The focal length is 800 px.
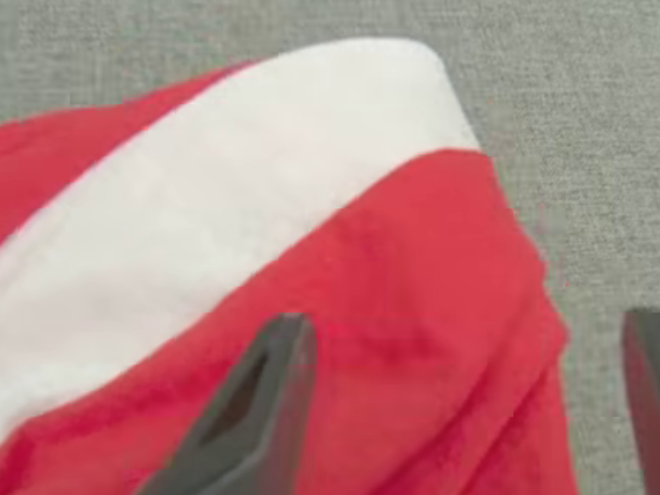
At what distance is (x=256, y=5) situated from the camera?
0.607 feet

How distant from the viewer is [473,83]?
0.625 feet

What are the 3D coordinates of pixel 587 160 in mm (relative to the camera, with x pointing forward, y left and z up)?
(190, -63, 21)

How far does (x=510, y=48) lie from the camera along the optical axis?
0.656 ft

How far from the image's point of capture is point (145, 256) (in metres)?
0.145

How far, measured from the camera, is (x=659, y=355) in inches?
3.65

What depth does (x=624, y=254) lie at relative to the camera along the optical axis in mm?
180

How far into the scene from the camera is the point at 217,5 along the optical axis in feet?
0.600

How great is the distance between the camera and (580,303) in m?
0.171

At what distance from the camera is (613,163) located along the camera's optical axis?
192 mm
